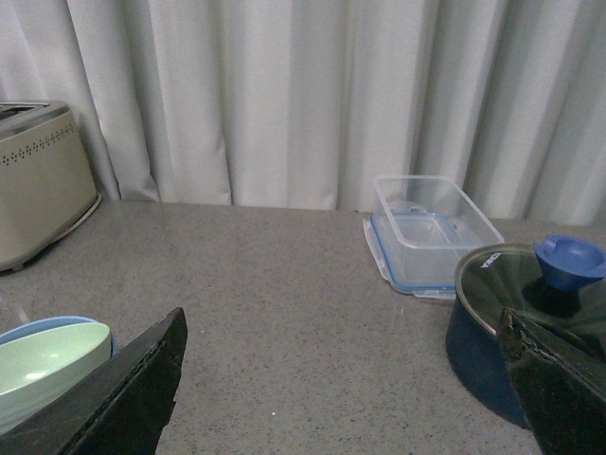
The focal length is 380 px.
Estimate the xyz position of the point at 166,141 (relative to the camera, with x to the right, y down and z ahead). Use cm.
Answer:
(-24.0, -15.8, 65.8)

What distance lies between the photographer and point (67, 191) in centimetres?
60.8

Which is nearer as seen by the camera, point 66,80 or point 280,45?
point 280,45

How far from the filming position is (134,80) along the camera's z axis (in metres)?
0.614

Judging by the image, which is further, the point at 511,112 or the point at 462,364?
the point at 511,112

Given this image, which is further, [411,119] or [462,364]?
[411,119]

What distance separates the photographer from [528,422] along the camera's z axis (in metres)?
0.089

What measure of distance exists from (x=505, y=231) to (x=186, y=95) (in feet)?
1.867

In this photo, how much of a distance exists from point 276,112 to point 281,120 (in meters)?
0.015

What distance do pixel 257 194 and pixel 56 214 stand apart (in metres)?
0.321

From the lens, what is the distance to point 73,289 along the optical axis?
502 millimetres

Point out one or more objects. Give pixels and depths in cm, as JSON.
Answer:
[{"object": "blue-rimmed lid", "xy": [386, 254], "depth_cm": 52.6}]

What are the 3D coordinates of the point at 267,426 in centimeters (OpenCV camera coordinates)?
(-3.2, 17.1, 33.1)

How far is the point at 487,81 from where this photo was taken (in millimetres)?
564

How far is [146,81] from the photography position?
0.611m

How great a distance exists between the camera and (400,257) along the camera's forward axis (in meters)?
0.475

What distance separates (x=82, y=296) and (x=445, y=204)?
1.861 ft

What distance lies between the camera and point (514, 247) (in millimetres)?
402
